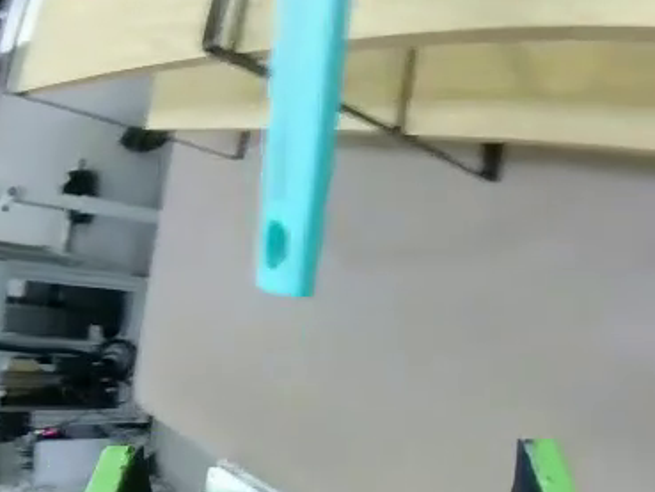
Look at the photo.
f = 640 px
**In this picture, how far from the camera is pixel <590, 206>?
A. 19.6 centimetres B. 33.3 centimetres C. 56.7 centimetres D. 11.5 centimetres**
C.

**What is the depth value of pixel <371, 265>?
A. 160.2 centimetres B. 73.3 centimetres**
B.

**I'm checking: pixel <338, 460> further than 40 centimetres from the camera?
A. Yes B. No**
A.

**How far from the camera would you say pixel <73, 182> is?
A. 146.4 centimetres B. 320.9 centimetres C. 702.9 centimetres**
B.

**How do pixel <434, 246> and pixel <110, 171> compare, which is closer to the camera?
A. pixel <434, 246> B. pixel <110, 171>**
A.

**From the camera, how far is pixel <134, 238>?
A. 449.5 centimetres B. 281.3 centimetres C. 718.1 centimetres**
B.

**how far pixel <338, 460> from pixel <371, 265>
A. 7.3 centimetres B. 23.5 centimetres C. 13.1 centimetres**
B.

